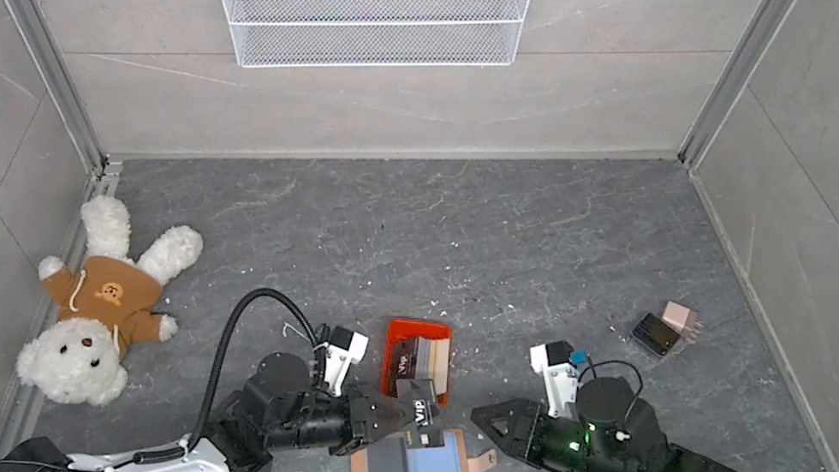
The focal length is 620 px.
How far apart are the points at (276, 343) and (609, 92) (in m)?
0.74
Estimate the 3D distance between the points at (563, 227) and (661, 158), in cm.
30.7
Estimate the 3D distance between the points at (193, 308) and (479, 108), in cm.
63.0
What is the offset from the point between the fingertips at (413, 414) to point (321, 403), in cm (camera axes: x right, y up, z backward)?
-11.1, 3.0, 5.1
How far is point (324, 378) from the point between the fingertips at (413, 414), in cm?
12.8
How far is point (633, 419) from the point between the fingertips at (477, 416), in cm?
23.5
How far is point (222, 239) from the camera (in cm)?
110.3
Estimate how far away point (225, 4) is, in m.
0.87
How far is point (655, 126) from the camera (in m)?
1.23
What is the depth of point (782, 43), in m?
1.03
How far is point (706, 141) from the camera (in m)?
1.22
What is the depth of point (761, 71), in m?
1.08
